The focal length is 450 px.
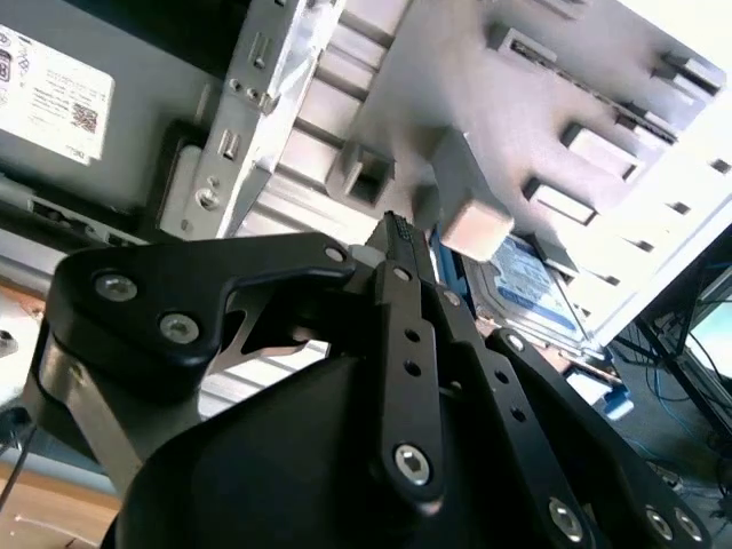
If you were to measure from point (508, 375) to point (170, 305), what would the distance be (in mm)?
68

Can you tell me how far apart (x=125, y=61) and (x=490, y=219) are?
0.169 meters

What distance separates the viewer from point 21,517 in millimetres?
862

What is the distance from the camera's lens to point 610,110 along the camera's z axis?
1.044ft

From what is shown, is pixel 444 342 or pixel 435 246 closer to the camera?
pixel 444 342

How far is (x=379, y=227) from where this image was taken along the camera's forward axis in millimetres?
158

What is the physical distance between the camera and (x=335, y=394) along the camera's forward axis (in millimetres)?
80

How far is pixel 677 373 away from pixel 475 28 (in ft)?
3.597

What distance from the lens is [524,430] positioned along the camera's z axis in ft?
0.261

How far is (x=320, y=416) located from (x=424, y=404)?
0.057ft

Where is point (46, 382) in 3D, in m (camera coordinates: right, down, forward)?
(-0.056, 0.020, 0.079)

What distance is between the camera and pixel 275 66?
0.530 ft

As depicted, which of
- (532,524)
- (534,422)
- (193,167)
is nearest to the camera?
(532,524)

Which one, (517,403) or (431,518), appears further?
(517,403)

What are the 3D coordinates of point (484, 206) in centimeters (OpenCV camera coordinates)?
(5.7, -3.1, 21.5)

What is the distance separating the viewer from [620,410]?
0.255 m

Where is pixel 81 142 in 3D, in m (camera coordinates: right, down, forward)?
(-0.121, -0.056, 0.192)

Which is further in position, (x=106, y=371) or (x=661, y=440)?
(x=661, y=440)

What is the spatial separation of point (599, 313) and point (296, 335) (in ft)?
1.285

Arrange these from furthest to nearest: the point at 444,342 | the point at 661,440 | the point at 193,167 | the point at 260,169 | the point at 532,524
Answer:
the point at 661,440 → the point at 260,169 → the point at 193,167 → the point at 444,342 → the point at 532,524

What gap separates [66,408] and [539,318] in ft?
0.793

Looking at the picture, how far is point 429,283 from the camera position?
0.126m

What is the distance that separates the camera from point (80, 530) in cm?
89.9
